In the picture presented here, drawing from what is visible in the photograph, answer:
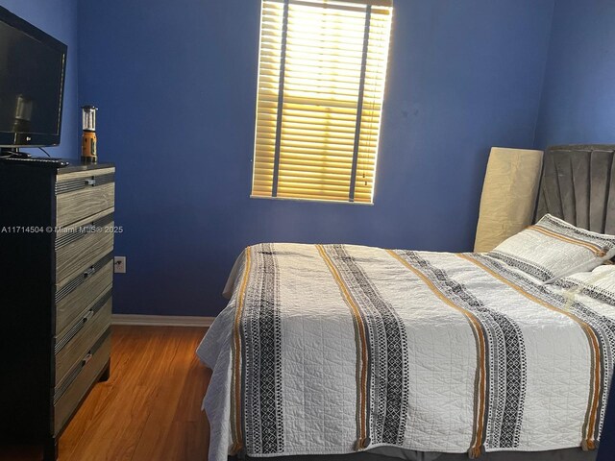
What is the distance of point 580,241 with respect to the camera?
102 inches

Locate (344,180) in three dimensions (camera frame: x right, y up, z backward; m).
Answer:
(0.25, 0.34, -3.54)

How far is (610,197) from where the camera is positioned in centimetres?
265

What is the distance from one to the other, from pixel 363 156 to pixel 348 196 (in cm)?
29

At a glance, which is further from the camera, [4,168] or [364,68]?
[364,68]

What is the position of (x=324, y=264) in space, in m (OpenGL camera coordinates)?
(0.08, -0.17, -2.59)

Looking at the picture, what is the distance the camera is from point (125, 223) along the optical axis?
3.40 m

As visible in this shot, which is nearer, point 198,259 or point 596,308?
point 596,308

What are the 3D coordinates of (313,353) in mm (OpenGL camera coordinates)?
(21, -410, -1729)

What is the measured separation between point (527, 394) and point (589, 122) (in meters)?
1.96

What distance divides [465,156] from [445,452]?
228 centimetres

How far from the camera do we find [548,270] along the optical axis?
251cm

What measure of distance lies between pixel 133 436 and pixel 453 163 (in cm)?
258

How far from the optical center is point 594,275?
236cm

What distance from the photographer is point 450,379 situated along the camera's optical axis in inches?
68.9

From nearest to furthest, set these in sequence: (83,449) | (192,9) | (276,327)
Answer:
(276,327) → (83,449) → (192,9)

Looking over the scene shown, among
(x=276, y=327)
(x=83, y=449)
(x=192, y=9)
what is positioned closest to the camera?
(x=276, y=327)

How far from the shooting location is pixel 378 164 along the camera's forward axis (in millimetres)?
3516

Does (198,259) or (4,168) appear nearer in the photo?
(4,168)

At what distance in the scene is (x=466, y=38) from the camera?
3.43m

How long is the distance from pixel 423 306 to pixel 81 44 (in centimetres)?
261

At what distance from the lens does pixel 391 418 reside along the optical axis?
5.70ft

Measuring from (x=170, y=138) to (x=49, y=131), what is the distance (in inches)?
45.2
